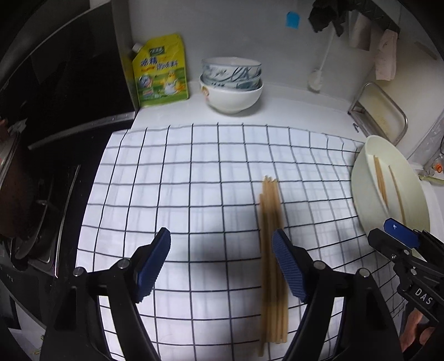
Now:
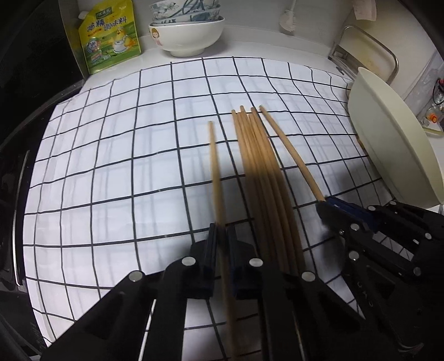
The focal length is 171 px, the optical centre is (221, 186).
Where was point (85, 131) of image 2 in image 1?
[146, 172]
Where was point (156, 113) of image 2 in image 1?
[206, 172]
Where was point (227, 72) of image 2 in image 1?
[260, 140]
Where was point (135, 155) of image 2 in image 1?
[191, 204]
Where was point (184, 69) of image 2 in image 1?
[228, 133]
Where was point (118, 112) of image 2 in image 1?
[175, 163]
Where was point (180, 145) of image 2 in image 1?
[224, 203]
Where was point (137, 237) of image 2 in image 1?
[191, 260]
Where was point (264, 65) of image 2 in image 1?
[290, 135]
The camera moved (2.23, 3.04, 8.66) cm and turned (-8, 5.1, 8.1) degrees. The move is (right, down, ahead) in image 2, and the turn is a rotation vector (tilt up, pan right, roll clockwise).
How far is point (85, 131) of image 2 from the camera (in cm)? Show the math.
Same point in image 1: (146, 172)
Lens distortion: too large to triangulate
Depth: about 15.8 cm
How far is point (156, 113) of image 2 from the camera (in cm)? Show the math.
Same point in image 1: (206, 172)
Lens distortion: too large to triangulate
Depth: about 17.2 cm
